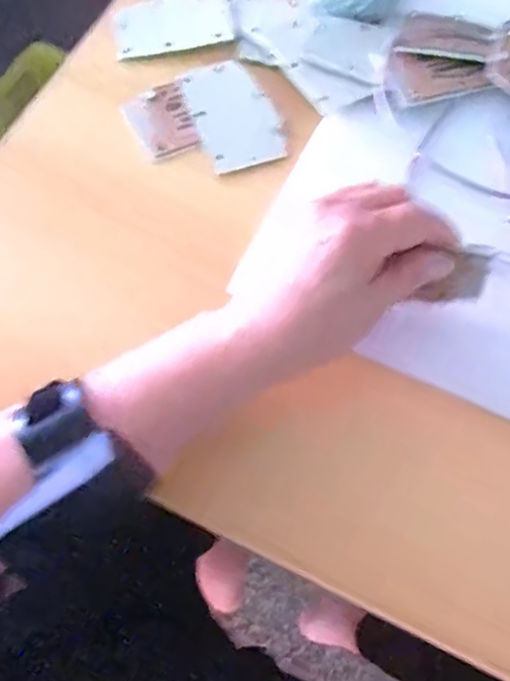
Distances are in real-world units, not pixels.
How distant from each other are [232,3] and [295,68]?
0.085 metres

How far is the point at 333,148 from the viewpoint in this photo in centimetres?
40.0

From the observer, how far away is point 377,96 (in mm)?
412

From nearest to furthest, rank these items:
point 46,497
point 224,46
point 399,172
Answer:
point 46,497 < point 399,172 < point 224,46

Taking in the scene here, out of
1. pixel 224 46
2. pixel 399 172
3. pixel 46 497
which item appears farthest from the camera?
pixel 224 46

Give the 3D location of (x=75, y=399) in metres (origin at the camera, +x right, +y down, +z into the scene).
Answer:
(-0.086, 0.029, 0.291)

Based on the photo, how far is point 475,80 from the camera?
1.353 ft

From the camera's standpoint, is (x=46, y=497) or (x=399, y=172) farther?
(x=399, y=172)

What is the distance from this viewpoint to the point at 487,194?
15.30 inches

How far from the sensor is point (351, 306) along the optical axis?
296mm

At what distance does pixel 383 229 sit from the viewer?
0.920 feet

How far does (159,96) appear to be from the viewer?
43.2 cm

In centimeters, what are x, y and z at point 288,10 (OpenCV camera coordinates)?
(2.5, -24.3, 45.2)

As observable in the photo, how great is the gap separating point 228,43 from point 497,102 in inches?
7.76

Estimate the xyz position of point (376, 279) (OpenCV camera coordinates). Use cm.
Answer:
(6.0, -3.0, 29.6)

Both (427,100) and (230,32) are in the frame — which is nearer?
(427,100)

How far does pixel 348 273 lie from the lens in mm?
286

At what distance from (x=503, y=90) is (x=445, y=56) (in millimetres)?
46

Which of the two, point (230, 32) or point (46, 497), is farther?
point (230, 32)

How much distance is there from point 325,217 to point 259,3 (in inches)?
10.56

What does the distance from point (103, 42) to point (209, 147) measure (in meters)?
0.125

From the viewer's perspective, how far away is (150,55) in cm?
44.8

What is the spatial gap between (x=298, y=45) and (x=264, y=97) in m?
0.048
